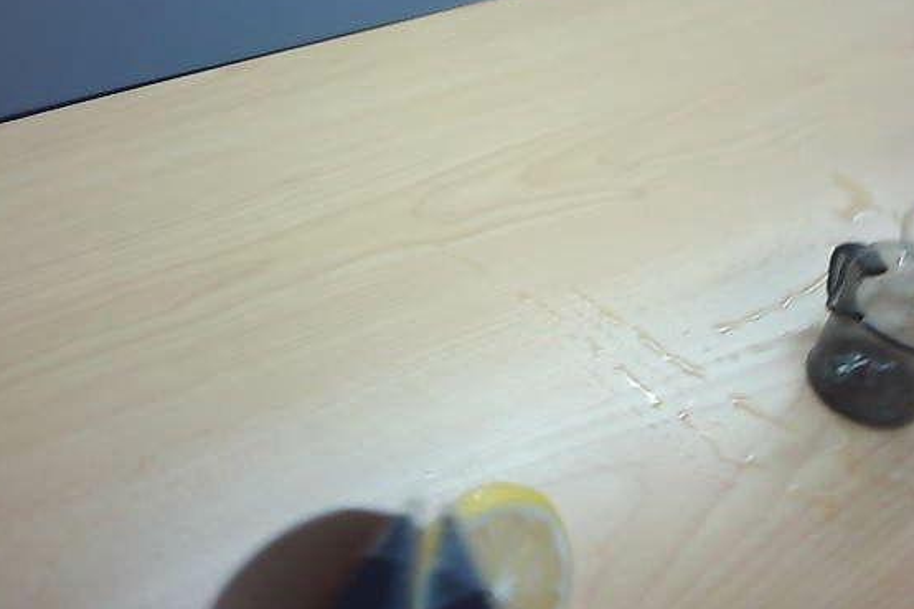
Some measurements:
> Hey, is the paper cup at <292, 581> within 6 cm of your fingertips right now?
No
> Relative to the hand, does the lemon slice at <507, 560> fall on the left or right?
Right
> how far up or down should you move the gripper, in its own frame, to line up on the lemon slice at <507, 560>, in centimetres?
8.4 cm down
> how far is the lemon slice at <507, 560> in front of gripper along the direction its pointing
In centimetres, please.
6.4 cm
